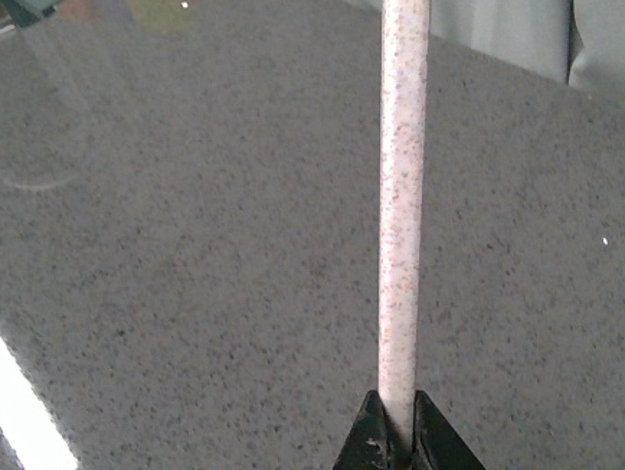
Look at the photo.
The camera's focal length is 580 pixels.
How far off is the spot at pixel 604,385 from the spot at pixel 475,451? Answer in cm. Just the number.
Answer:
6.9
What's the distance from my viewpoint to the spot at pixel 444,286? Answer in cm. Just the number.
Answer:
31.4
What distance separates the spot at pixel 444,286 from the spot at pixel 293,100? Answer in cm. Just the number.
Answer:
21.9
